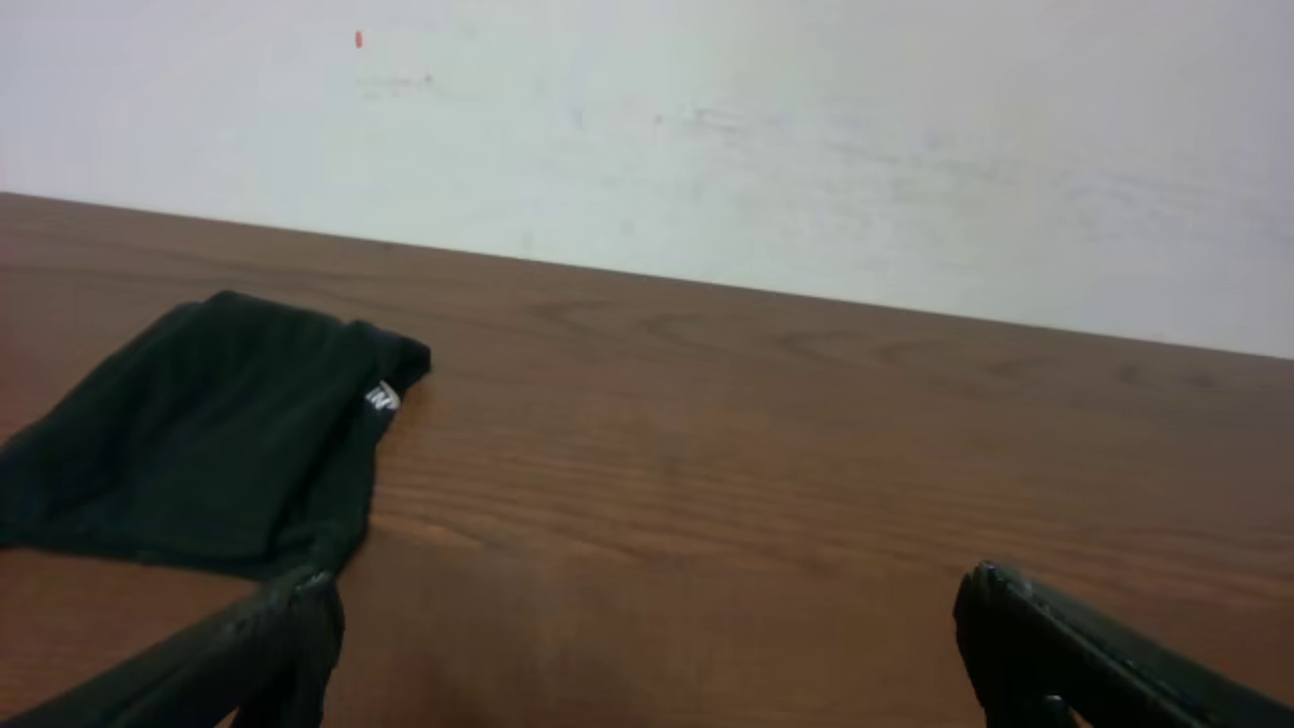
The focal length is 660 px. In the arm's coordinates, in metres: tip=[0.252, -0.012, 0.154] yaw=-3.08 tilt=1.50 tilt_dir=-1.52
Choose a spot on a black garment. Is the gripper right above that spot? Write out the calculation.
Black garment: pixel (195, 464)
Where the gripper would land: below the image
Offset right in the image ≈ -0.186 m
Offset up in the image ≈ 0.169 m
Image right, in the arm's axes = (cos(yaw), sin(yaw)) = (cos(-3.08), sin(-3.08)) = (-0.998, -0.062)
Image up, in the arm's axes = (-sin(yaw), cos(yaw)) = (0.062, -0.998)
Move = offset right × image right + offset up × image up = -0.186 × (-0.998, -0.062) + 0.169 × (0.062, -0.998) = (0.196, -0.157) m
New position = tip + move = (0.252, -0.012) + (0.196, -0.157) = (0.448, -0.169) m
Length of the move = √(0.196² + (-0.157)²) = 0.251 m
Lined up (within 0.02 m)? 0.251 ≥ 0.02, so no
